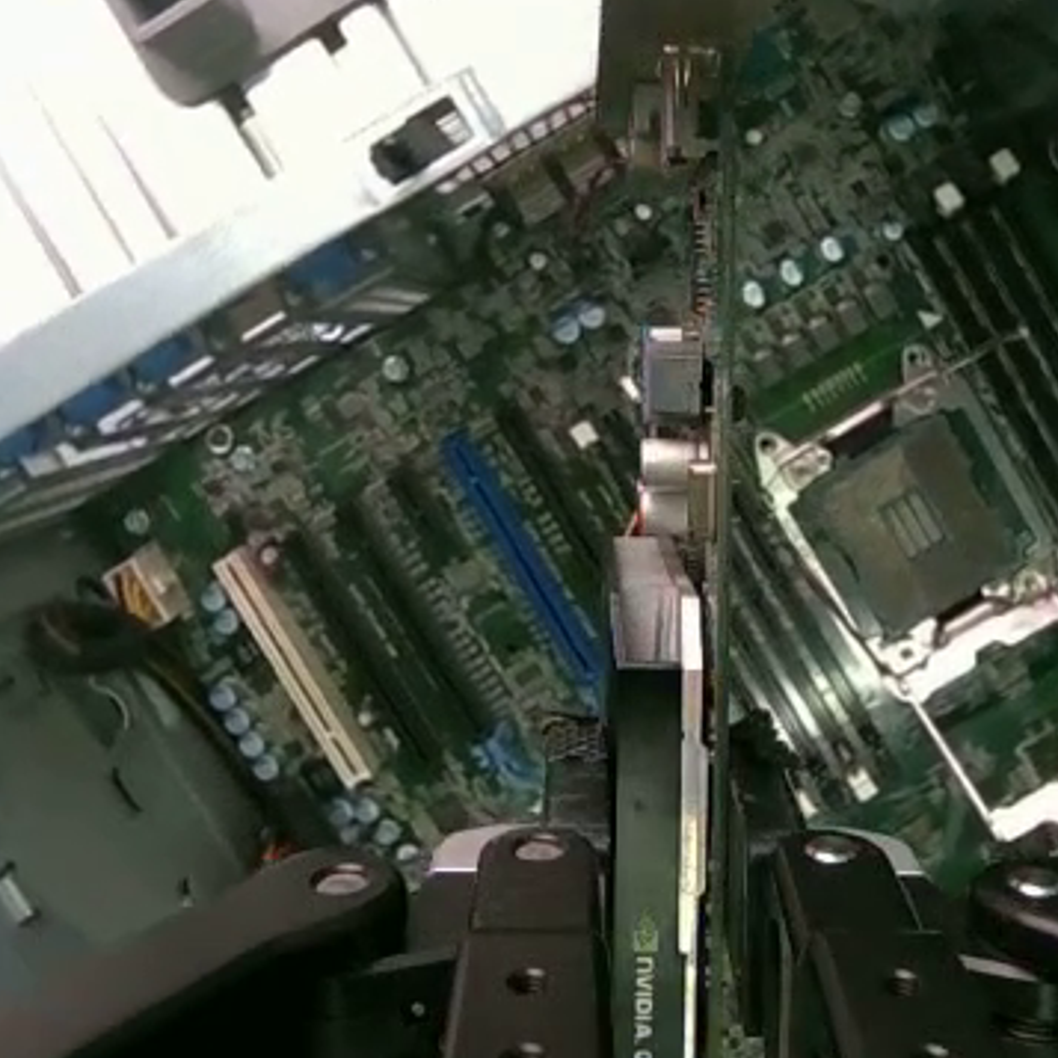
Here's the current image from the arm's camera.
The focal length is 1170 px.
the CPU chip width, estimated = 56 mm.
